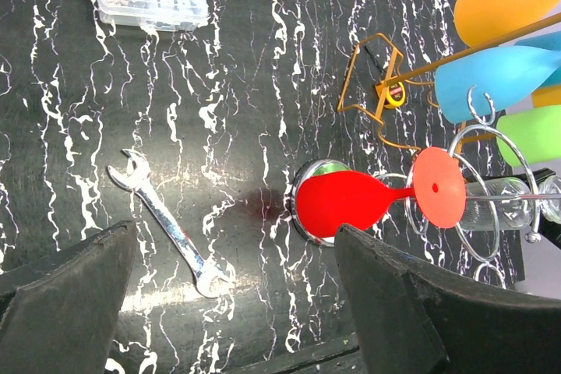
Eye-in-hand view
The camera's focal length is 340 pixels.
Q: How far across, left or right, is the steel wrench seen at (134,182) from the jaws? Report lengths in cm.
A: left: 12.7 centimetres
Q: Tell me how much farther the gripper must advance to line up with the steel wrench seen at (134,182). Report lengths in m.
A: 0.191 metres
